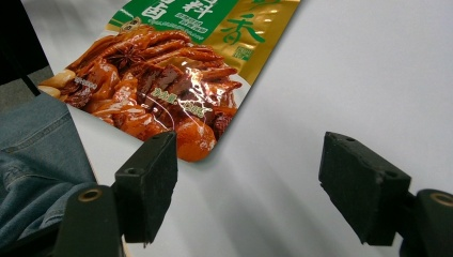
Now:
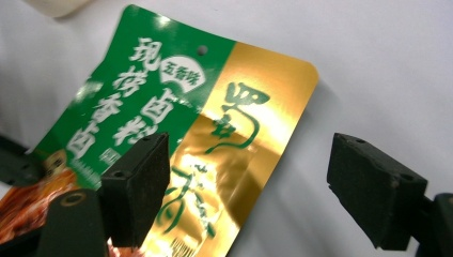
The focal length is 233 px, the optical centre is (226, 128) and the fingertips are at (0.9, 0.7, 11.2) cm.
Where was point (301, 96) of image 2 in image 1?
out of view
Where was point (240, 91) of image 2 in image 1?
out of view
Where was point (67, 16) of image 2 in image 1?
out of view
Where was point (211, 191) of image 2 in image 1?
[258, 24]
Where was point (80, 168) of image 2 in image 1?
[157, 24]
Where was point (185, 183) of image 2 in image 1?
[239, 24]
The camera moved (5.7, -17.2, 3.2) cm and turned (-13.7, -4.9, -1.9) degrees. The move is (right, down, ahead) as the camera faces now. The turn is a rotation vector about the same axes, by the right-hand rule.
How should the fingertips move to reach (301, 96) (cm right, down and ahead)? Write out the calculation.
Same point in image 1: out of view, so can't triangulate
Estimated depth ≈ 13.7 cm
Right of the camera = (x - centre x) * depth / focal length = (301 - 226) * 13.7 / 233 = 4.4 cm
Down from the camera = (y - centre y) * depth / focal length = (96 - 128) * 13.7 / 233 = -1.9 cm
From the fingertips = (right, down, depth) - fingertips = (4.4, -1.9, 13.7) - (0.9, 0.7, 11.2) = (3.5, -2.6, 2.5) cm
Would closing now pinch that exact spot? no
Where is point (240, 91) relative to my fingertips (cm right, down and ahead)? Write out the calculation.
Same point in image 1: out of view, so can't triangulate
Estimated depth ≈ 15.1 cm
Right of the camera = (x - centre x) * depth / focal length = (240 - 226) * 15.1 / 233 = 0.9 cm
Down from the camera = (y - centre y) * depth / focal length = (91 - 128) * 15.1 / 233 = -2.4 cm
From the fingertips = (right, down, depth) - fingertips = (0.9, -2.4, 15.1) - (0.9, 0.7, 11.2) = (0.0, -3.1, 3.9) cm
Would closing now pinch that exact spot? no
